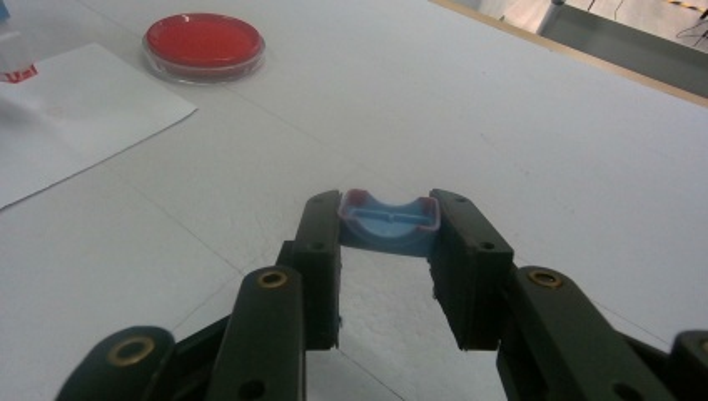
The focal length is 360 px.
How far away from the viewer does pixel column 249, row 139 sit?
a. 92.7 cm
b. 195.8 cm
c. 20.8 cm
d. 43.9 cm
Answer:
c. 20.8 cm
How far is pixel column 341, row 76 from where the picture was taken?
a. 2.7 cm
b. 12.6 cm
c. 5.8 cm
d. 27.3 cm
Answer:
d. 27.3 cm
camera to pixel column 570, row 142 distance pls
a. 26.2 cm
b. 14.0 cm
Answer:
a. 26.2 cm
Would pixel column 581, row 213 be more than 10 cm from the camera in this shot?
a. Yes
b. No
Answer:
a. Yes
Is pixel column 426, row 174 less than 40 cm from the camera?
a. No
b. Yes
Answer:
b. Yes
